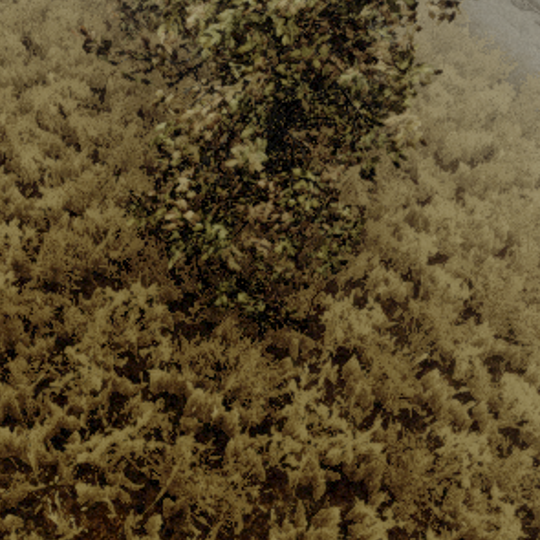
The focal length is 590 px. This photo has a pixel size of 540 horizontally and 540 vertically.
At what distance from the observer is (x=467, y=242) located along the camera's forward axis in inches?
307

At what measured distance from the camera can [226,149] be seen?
448 cm

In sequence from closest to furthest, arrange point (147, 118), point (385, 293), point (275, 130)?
1. point (275, 130)
2. point (385, 293)
3. point (147, 118)

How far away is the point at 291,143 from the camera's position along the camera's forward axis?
14.9 ft

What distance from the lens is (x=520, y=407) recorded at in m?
5.81

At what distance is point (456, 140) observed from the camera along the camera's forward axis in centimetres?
913

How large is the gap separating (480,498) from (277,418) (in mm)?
1820

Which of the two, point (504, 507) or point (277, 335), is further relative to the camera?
point (277, 335)

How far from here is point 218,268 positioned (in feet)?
17.7

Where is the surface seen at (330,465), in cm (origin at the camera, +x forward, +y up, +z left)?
(546, -167, -53)

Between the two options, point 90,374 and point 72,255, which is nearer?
point 90,374

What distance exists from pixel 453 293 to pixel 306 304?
1.79 meters

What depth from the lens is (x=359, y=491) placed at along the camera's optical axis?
5.39 meters

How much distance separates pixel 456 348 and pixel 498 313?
859mm

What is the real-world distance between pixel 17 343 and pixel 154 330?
1254 mm

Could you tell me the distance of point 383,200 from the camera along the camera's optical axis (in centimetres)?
743

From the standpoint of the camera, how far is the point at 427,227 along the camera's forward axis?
26.1 feet

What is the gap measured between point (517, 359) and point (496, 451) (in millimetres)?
1505

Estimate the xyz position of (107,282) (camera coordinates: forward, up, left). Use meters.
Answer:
(6.14, -0.09, 1.69)

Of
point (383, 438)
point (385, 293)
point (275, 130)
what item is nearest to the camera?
point (275, 130)

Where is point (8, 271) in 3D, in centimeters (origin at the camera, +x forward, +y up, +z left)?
(566, 2, 252)

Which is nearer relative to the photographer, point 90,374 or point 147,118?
point 90,374

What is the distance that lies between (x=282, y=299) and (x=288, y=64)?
275cm
